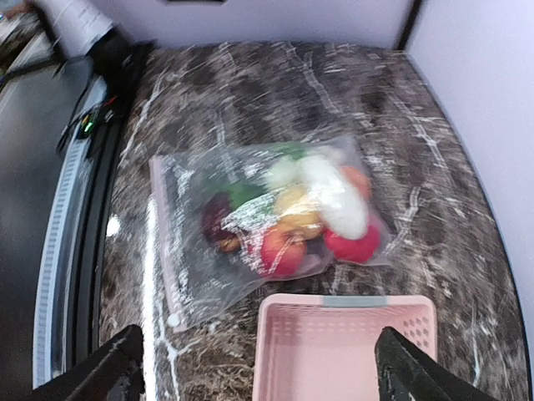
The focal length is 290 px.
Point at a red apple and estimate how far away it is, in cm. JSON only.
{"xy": [356, 251], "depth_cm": 34.5}
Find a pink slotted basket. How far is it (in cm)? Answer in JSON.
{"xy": [315, 338], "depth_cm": 34.4}
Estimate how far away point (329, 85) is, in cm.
58.1
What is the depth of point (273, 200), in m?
0.382
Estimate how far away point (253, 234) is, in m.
0.351
